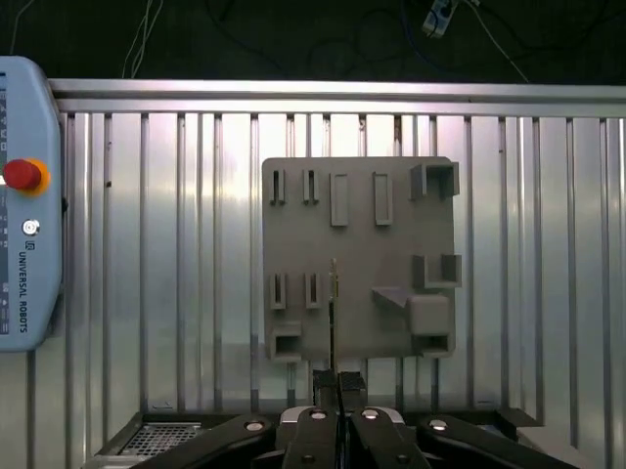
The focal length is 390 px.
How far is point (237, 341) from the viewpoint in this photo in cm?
42.0

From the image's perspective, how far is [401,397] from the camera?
0.42 meters

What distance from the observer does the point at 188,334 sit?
16.45 inches

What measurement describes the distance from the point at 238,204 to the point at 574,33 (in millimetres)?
1456

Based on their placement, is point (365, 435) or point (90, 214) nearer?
point (365, 435)

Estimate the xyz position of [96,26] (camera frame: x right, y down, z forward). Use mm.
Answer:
(-695, -691, 1238)

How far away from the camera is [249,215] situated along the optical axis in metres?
0.42

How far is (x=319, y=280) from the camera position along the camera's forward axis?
0.40 metres

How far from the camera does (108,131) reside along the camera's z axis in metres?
0.42

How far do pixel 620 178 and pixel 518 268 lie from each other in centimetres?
16.0

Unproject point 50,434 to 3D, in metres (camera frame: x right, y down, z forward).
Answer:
(-0.279, 0.208, 0.410)

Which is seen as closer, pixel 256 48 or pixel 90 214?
pixel 90 214

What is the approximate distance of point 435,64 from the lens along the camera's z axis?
127.0 centimetres

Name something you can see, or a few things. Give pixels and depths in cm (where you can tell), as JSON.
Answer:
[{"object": "ram", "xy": [334, 308]}, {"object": "teach pendant", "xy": [24, 234], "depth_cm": 38.0}]

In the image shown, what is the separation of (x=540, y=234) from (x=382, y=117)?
0.22m

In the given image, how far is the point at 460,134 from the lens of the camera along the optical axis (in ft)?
1.42

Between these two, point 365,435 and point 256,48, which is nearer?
point 365,435

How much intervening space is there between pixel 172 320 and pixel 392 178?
284 mm
